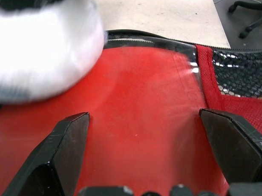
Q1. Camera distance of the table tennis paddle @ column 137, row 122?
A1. about 10.6 centimetres

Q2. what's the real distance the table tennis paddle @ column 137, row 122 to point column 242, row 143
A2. about 5.6 centimetres

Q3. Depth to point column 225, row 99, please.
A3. about 11.1 centimetres

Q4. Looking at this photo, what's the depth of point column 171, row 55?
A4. about 13.2 centimetres

